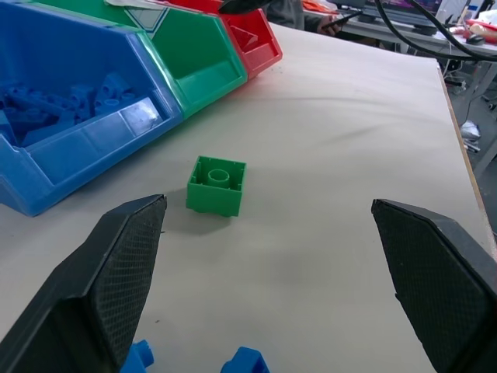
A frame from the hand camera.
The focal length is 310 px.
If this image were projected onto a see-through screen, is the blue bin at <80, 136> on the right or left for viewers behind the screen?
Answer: right
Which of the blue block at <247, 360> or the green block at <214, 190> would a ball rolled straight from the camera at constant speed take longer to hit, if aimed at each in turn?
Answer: the green block
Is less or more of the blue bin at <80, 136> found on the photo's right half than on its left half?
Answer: less
